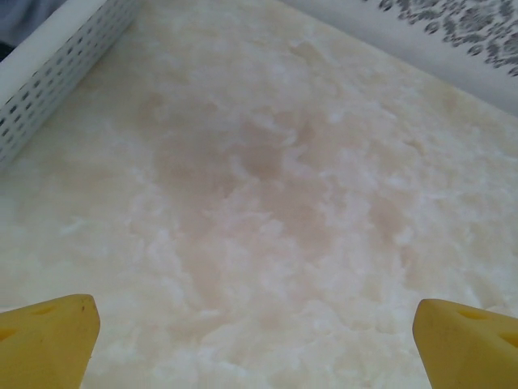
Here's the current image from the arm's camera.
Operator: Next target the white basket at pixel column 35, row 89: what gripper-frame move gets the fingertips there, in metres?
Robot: Left 0.13 metres, up 0.05 metres, forward 0.13 metres
